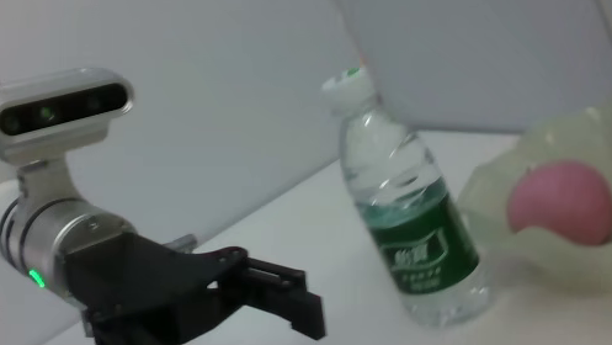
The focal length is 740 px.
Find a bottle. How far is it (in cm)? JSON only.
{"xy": [393, 178], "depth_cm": 46.6}
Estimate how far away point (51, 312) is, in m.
0.852
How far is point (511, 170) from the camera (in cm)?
56.1
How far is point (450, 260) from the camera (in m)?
0.475
